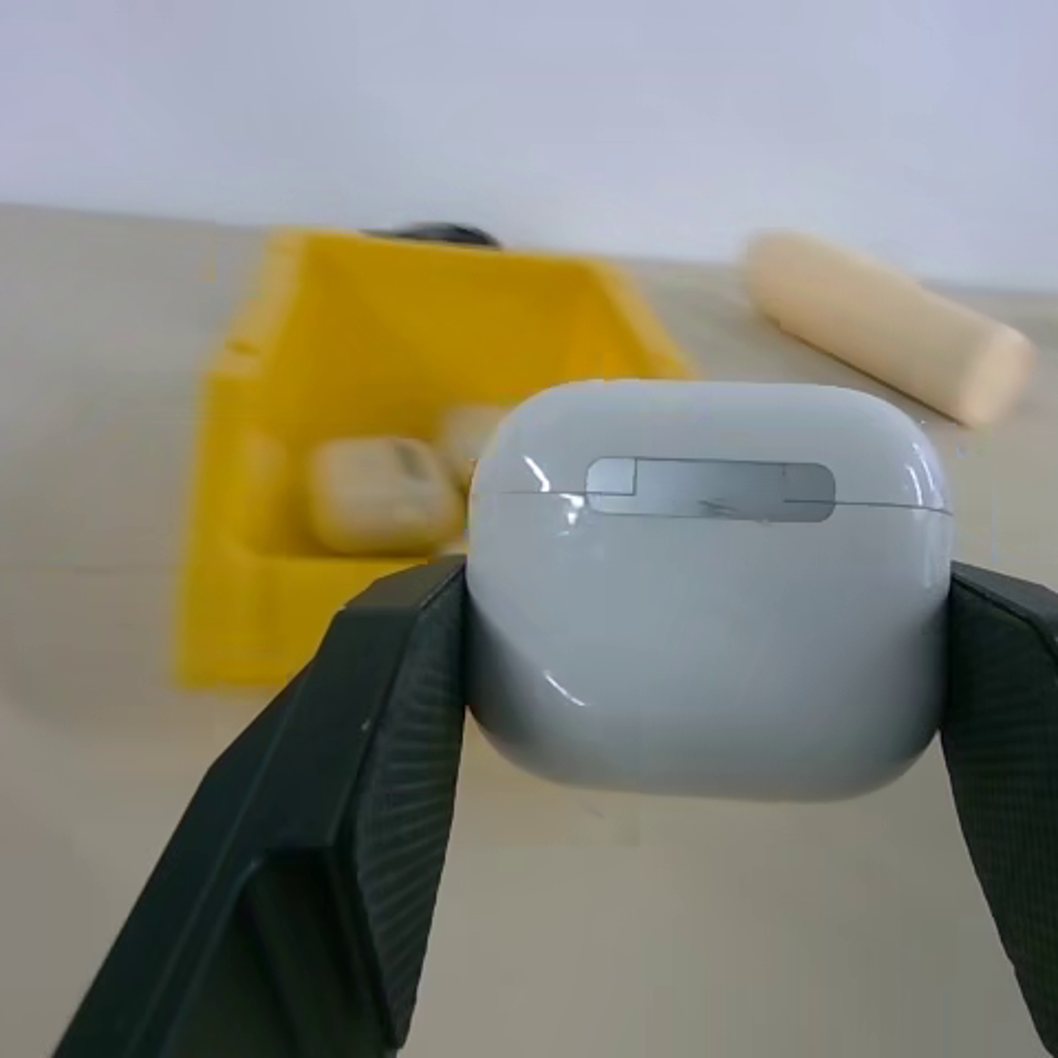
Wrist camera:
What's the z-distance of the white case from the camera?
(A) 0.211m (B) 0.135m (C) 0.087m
C
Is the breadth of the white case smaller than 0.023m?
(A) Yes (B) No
B
